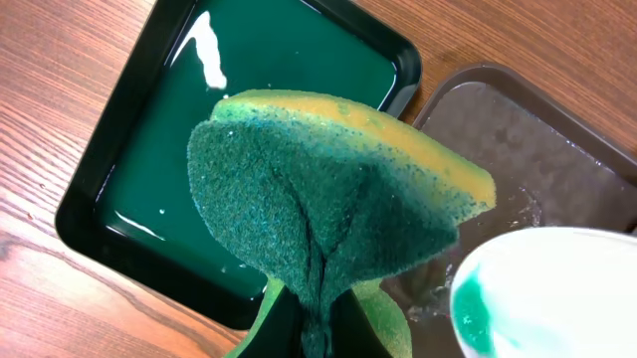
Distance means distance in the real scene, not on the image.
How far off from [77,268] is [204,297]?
125 millimetres

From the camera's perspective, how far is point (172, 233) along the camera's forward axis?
0.948 feet

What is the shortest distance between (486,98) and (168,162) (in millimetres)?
279

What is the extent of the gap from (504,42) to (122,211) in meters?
0.361

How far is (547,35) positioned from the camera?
0.894ft

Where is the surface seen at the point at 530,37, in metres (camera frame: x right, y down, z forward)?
(0.180, -0.122, 0.273)

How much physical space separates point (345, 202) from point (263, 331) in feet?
0.108

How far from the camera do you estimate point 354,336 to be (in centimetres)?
6.2

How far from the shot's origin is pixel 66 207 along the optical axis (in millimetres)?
248

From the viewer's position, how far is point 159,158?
0.275 meters

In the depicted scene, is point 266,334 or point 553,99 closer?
point 266,334

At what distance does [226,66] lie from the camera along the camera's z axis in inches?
10.39

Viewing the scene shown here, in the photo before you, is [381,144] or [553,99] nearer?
[381,144]

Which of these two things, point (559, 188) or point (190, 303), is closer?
point (190, 303)

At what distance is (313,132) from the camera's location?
0.257ft

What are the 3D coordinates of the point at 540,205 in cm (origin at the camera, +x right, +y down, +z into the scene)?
(20.7, 2.4, 29.9)

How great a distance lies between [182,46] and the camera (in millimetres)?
259

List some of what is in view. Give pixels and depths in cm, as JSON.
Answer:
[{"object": "sponge", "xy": [328, 199], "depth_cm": 7.7}, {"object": "small black tray", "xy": [130, 268], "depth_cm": 26.3}]
